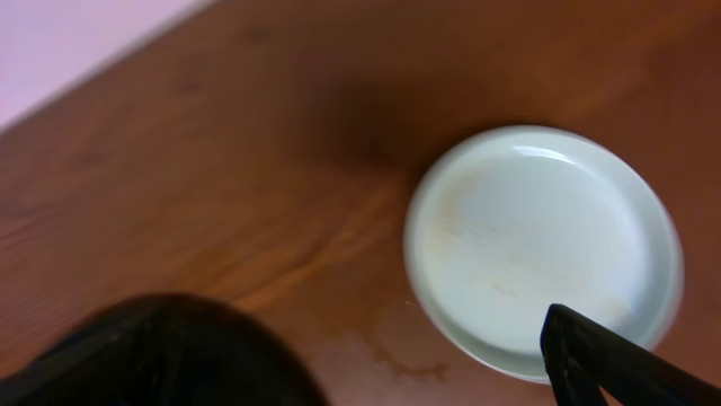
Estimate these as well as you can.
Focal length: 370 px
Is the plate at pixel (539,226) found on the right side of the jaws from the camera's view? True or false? true
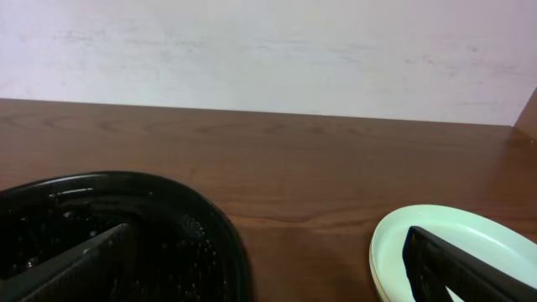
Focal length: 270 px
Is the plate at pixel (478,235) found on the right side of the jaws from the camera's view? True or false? true
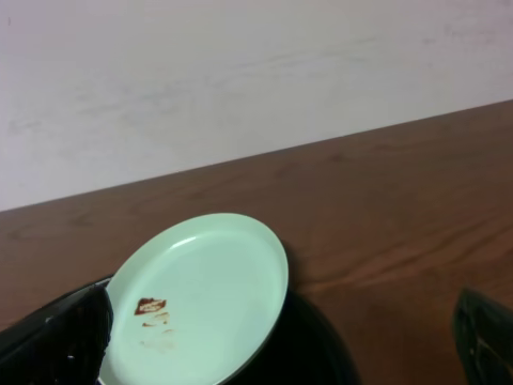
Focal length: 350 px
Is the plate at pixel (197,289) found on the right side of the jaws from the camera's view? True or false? false
